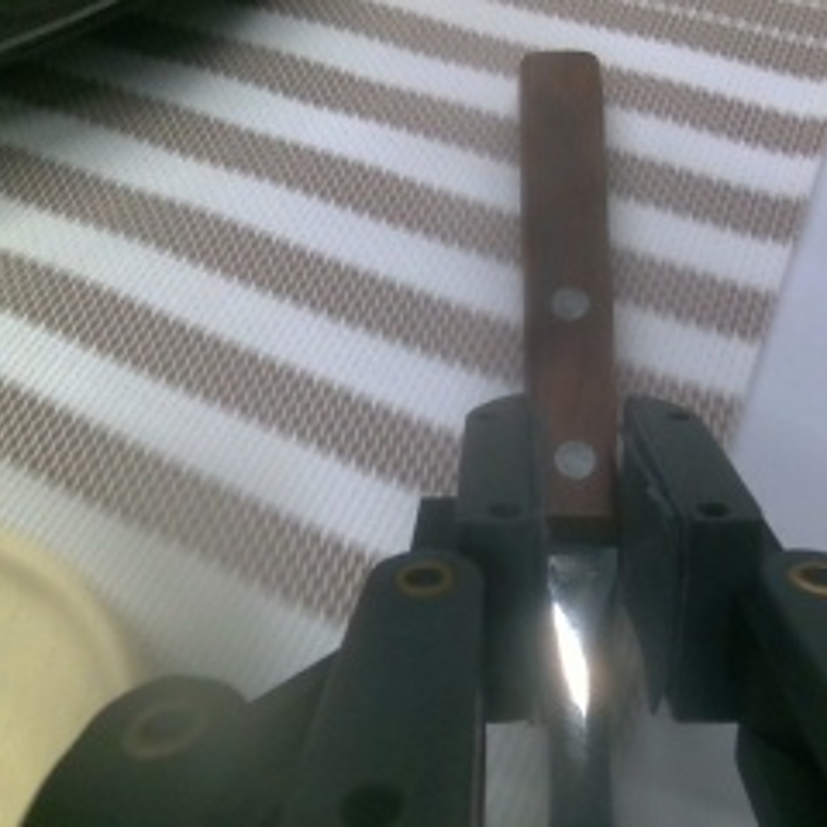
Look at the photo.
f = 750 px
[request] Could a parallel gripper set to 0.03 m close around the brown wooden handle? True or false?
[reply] True
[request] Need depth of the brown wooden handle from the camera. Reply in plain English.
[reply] In camera coordinates, the brown wooden handle has a depth of 0.125 m.
